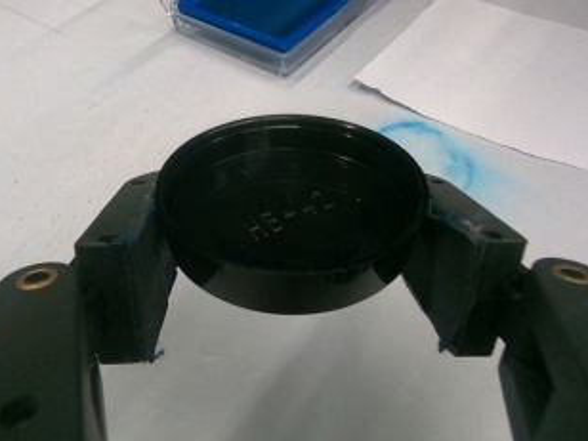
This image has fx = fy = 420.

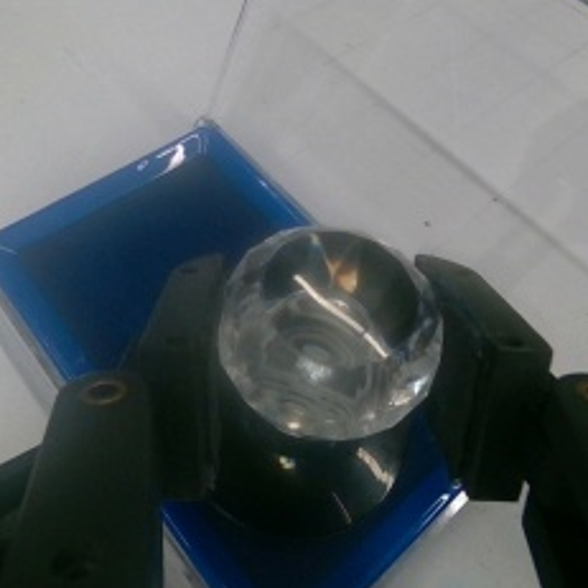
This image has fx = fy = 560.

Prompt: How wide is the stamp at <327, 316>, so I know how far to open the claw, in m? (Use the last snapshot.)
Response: Something like 0.031 m.

